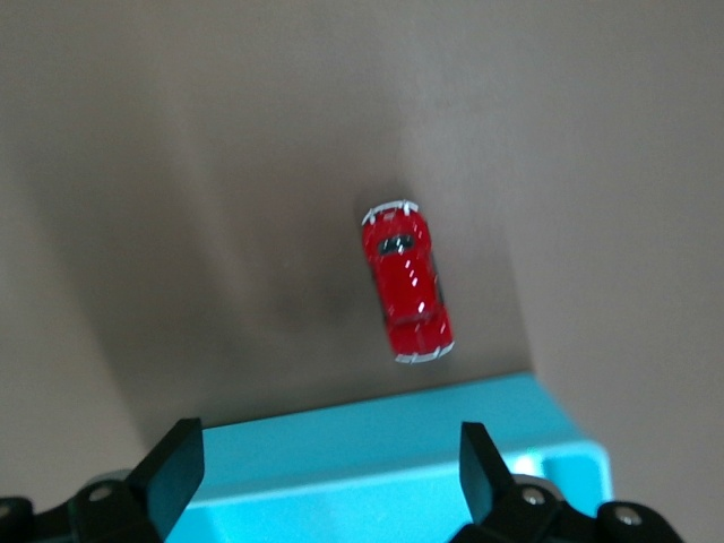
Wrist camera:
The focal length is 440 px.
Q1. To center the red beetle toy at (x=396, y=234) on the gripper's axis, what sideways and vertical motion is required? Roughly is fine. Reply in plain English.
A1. Slide 0.03 metres right and 0.07 metres up.

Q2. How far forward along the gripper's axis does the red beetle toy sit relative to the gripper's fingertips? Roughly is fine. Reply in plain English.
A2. Approx. 0.13 metres.

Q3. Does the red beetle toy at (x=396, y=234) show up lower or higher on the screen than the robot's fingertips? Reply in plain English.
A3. In the picture, the red beetle toy at (x=396, y=234) appears higher than the robot's fingertips.

